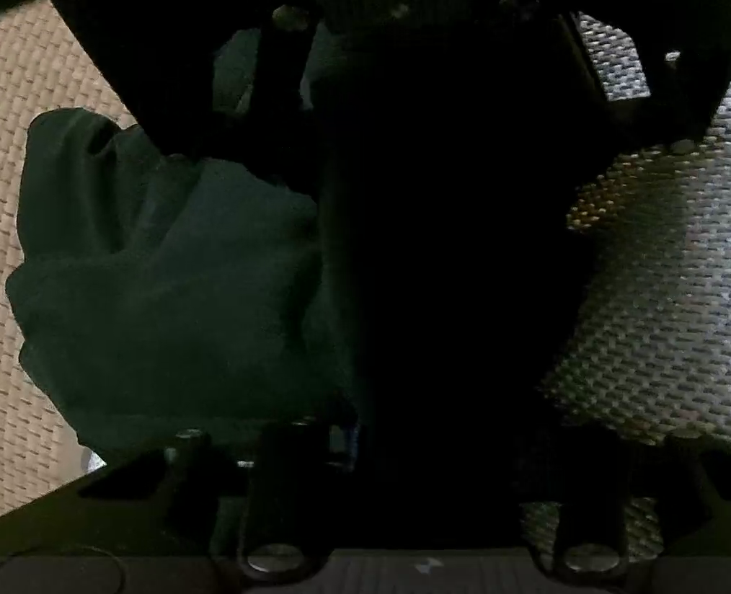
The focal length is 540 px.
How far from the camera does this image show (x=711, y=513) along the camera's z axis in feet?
0.190

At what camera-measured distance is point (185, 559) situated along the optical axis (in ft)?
0.197

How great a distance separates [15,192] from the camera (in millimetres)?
434

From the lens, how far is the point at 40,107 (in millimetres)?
434

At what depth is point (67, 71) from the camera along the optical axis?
0.442 meters

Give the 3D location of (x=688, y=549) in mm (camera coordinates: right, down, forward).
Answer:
(40, 33, 53)

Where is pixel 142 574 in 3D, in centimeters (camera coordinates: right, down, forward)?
(-2.9, 3.4, 5.6)

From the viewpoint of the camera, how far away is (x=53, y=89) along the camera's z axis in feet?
1.435

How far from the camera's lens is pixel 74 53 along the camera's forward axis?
44.3cm

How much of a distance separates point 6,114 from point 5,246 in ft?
0.421

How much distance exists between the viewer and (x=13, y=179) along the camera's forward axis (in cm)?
43.0

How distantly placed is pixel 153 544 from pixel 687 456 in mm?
80

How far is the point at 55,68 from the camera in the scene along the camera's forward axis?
1.423 feet

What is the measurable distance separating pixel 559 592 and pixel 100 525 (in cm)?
6.1

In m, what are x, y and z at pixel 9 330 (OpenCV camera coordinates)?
(-0.353, 0.037, 0.440)
